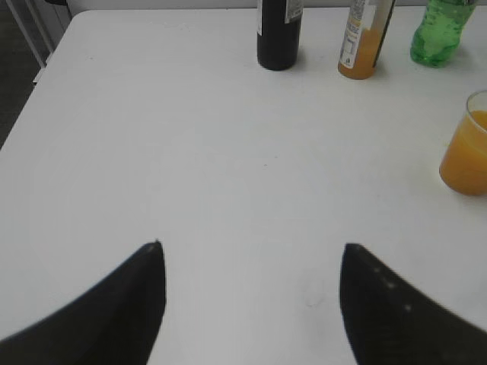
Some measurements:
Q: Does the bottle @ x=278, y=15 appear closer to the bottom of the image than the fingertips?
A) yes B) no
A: B)
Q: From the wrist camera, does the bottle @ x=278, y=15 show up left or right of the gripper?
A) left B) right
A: B)
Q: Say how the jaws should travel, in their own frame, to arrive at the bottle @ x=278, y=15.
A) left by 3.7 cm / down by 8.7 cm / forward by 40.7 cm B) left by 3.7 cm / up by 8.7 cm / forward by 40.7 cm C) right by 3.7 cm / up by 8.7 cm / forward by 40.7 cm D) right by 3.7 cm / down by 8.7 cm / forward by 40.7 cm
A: C)
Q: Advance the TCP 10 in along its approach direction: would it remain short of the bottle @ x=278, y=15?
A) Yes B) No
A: A)
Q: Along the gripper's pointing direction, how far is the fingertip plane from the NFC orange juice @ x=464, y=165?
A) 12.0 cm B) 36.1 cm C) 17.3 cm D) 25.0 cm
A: D)
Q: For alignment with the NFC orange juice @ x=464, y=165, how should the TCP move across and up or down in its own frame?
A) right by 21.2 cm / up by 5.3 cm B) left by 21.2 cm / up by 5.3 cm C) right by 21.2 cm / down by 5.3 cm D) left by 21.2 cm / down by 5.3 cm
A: C)
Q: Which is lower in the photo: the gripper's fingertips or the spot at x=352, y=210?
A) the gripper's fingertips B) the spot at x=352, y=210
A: A)
